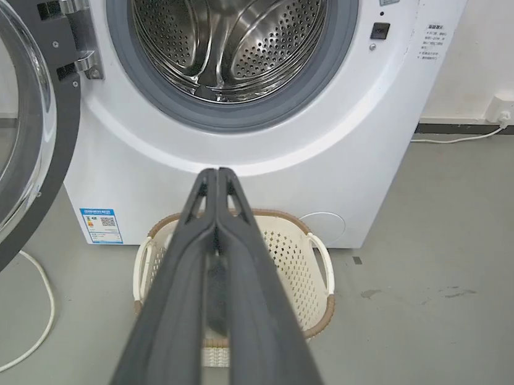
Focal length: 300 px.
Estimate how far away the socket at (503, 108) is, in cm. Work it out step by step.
Real size ≈ 12.6 cm
Endpoints: (495, 123), (513, 92)
Size in the image = sqrt((513 - 495)^2 + (123 - 92)^2) = 36 px
Depth = focal length * real size / size in the image = 300 * 12.6 / 36 = 105.0 cm
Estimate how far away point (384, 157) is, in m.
0.505
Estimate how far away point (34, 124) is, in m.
0.315
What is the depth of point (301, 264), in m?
0.546
